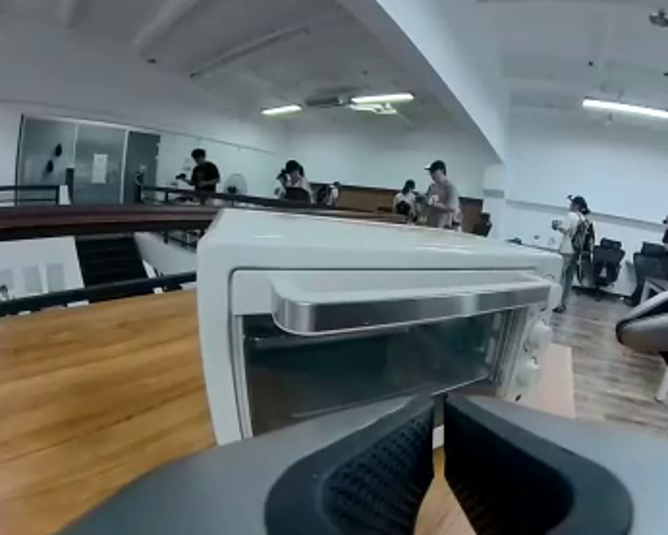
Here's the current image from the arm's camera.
What distance is pixel (x=286, y=290) from the camera at?
0.19 m.
Between pixel (x=555, y=165) and pixel (x=529, y=138), what's the distance?
0.64 m.
Taking 3 m as the threshold, is pixel (x=288, y=136) beyond it from the camera? Return a boolean.
True
How long would a straight line from pixel (x=288, y=136) to pixel (x=591, y=412) be?
6.58 m.
Check whether the distance from the camera to pixel (x=555, y=165) is below 2 m. Return a boolean.
False
What's the camera depth reading for pixel (x=560, y=188)?
3.59 m.
Estimate how far from the lens pixel (x=591, y=412) is.
1.23 m.
